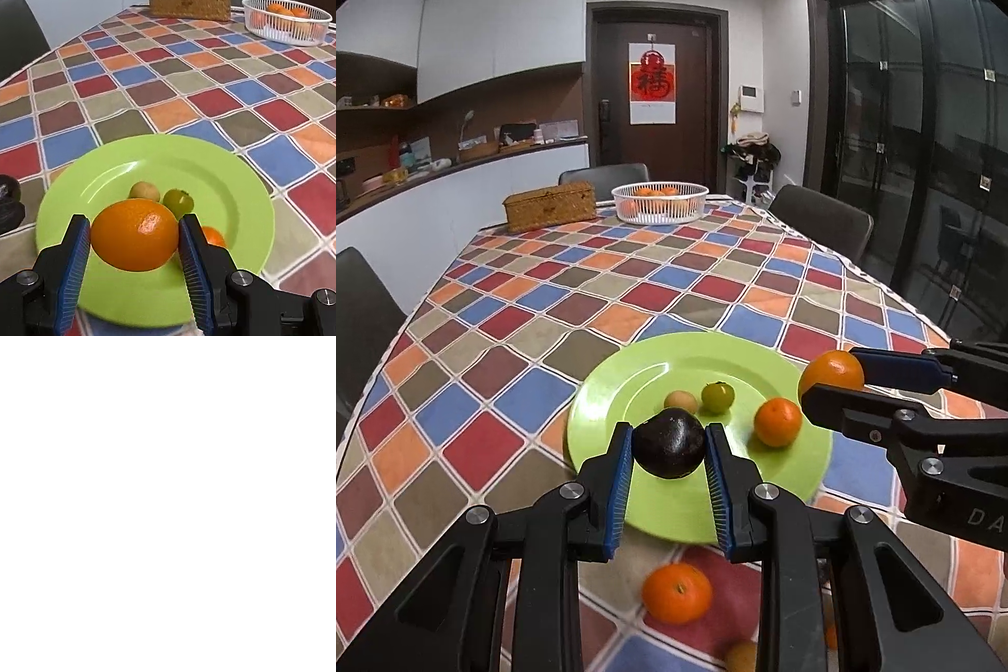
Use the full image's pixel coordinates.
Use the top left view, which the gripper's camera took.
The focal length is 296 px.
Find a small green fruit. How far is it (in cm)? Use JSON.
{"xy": [178, 200], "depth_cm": 25.8}
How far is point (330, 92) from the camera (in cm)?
44.2
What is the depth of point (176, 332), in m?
0.19
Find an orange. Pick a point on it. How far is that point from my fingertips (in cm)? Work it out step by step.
Where the fingertips would meet: at (136, 223), depth ≈ 12.9 cm
Orange: at (134, 234), depth ≈ 11.5 cm
Forward = object depth - fingertip depth = 11.5 - 12.9 = -1.4 cm
Right of the fingertips ≈ -0.1 cm
Down from the fingertips ≈ 0.1 cm
Distance = √(forward² + right² + down²) = √((-1.4)² + (-0.1)² + 0.1²) = 1.4 cm
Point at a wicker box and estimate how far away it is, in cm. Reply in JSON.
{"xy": [189, 0], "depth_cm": 80.3}
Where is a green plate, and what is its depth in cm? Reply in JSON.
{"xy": [224, 177], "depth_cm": 29.2}
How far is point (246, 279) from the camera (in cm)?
7.7
